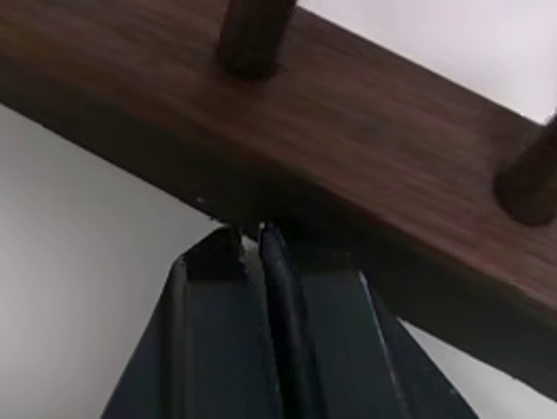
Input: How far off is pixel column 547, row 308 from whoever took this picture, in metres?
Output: 0.09
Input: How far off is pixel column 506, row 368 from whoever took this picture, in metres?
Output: 0.11
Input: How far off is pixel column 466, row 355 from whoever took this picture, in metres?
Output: 0.11
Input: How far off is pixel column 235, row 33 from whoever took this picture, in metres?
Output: 0.09
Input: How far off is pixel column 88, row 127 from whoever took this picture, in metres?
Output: 0.11
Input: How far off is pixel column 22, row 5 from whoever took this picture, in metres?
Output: 0.10
